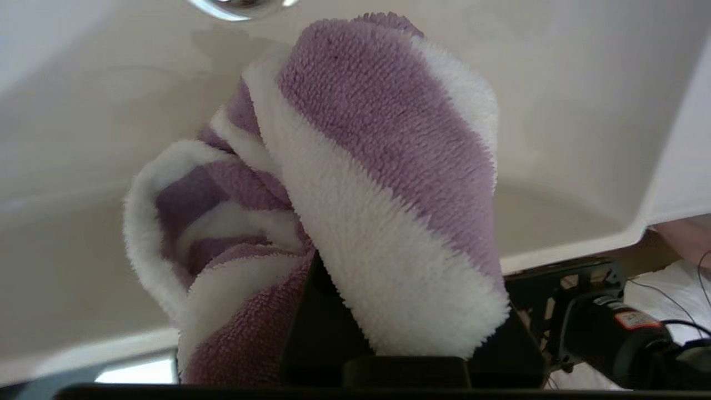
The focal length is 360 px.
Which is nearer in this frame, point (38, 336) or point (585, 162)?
point (38, 336)

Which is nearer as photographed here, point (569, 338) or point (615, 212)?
point (615, 212)

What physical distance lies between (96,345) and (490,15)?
366mm

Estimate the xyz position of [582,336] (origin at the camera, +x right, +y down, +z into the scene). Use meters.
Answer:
(0.257, 0.149, 0.405)

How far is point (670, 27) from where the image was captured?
0.827 ft

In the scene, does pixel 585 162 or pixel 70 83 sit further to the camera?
pixel 585 162

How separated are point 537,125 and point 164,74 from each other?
312 millimetres

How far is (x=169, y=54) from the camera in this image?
0.256m

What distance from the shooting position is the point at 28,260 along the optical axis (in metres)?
0.245

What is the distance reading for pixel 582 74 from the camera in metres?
0.296

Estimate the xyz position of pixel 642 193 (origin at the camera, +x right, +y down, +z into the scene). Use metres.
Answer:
(0.236, -0.009, 0.293)

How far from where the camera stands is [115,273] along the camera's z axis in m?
0.242

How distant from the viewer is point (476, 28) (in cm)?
30.2

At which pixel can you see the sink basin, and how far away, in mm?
[556, 138], 324 mm

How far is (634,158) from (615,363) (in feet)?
0.700

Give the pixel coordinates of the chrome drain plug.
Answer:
[239, 7]

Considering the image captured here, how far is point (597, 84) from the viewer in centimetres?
29.3

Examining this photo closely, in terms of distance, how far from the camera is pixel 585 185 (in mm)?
318

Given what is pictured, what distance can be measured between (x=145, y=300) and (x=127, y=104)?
5.53 inches
